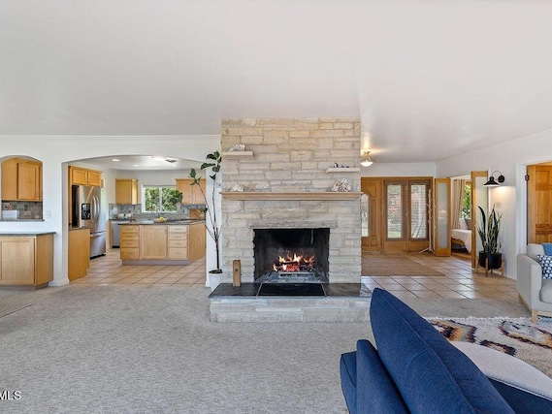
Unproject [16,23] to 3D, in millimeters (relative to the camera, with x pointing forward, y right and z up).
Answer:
(1986, -1573, 1116)

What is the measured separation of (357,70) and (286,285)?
2444 mm

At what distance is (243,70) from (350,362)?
223 centimetres

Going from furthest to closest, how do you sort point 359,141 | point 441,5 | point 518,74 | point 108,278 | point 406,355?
point 108,278, point 359,141, point 518,74, point 441,5, point 406,355

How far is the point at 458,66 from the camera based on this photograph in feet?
8.10

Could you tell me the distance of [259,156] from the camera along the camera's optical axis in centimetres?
395

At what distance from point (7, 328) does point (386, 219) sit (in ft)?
24.9

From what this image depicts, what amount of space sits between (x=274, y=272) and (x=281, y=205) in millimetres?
974

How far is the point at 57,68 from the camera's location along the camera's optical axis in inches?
102

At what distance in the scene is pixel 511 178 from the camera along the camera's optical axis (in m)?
5.24

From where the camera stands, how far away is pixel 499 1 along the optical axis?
5.49 feet

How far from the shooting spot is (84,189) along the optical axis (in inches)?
289

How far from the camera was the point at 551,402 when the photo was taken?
4.23ft

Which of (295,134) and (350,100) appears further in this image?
(295,134)

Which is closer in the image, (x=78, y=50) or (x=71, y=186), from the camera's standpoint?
(x=78, y=50)

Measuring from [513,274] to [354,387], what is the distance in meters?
5.27

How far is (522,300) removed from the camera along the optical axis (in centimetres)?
375

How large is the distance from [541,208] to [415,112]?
3.21 m

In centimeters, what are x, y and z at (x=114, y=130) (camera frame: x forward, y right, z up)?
(459, -228, 109)

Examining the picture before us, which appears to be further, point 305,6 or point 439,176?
point 439,176

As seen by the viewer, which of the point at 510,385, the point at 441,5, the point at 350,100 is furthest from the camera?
the point at 350,100

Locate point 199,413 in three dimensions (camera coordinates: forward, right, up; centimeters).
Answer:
(189, -45, -122)

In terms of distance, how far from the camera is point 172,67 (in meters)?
2.55
